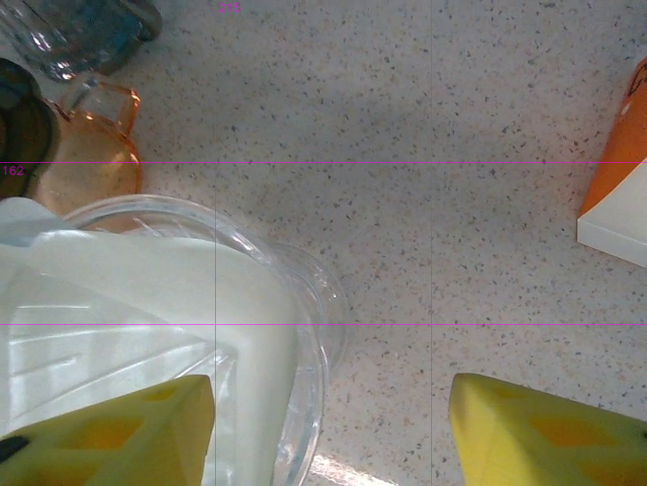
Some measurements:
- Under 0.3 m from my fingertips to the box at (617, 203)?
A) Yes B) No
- A)
